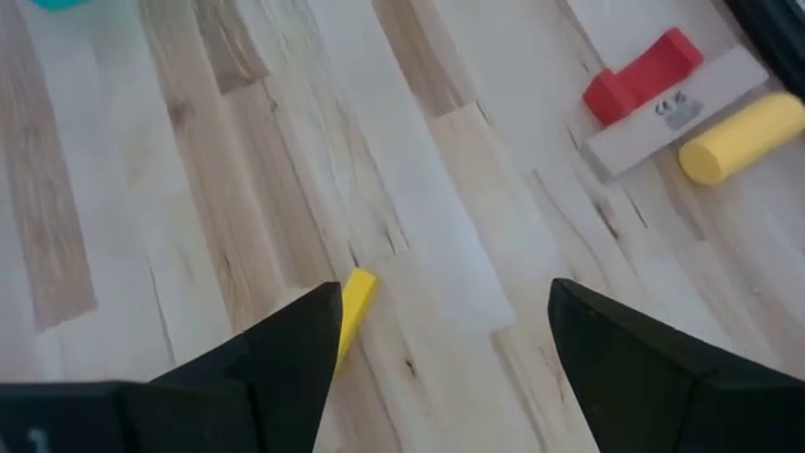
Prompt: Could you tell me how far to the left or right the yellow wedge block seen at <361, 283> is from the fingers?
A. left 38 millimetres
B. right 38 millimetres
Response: A. left 38 millimetres

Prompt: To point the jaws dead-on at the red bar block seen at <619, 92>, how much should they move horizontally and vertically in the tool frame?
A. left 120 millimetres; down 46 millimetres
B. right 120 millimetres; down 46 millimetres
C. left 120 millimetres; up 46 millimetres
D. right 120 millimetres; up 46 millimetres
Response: D. right 120 millimetres; up 46 millimetres

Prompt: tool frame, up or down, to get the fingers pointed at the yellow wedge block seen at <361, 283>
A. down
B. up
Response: A. down

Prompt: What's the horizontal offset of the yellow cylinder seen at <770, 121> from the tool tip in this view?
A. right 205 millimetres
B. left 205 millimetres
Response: A. right 205 millimetres

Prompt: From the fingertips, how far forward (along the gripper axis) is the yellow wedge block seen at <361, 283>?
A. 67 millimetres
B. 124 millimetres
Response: B. 124 millimetres

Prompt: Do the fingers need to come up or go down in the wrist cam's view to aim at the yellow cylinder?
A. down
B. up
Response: B. up

